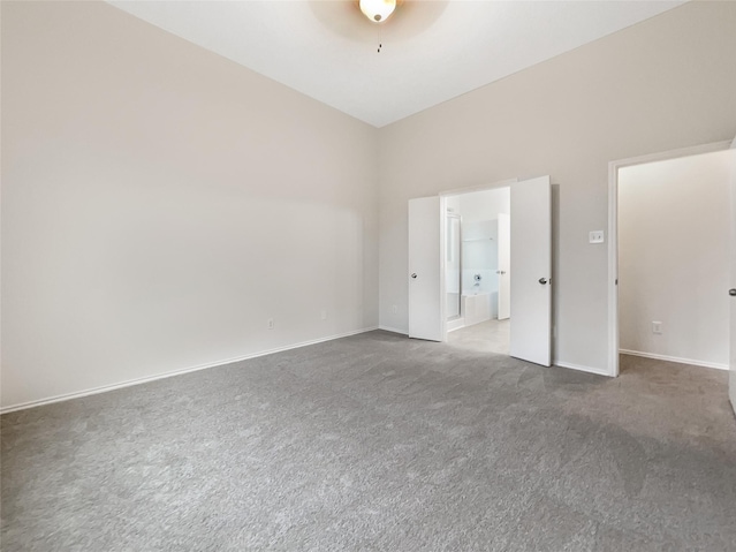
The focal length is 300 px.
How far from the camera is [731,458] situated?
1.66 m

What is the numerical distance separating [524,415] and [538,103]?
10.5 feet

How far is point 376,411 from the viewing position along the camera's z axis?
224cm

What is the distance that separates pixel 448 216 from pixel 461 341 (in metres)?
2.45

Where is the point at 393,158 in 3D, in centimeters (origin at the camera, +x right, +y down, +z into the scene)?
(41, -187, 482)

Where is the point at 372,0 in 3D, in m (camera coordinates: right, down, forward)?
(0.04, -2.10, 2.31)

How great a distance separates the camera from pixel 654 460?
65.2 inches

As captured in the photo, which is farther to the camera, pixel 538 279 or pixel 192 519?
pixel 538 279

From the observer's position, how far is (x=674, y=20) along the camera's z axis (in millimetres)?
2545

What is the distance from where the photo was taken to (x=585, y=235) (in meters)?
3.03

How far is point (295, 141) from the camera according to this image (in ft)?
12.8

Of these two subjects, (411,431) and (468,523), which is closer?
(468,523)

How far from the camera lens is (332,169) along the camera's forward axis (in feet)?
14.3

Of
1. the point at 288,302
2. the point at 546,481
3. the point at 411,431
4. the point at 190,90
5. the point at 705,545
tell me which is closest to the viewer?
the point at 705,545

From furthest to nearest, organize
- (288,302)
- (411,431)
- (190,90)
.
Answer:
1. (288,302)
2. (190,90)
3. (411,431)

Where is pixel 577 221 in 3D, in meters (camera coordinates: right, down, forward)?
(2.14, -0.55, 3.08)

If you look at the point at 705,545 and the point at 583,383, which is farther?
the point at 583,383

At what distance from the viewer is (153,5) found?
2588 mm

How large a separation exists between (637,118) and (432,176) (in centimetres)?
221

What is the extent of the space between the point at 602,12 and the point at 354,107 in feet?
9.26

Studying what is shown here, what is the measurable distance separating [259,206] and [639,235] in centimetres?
455

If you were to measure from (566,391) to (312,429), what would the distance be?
213 cm

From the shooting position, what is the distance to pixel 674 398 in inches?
95.5
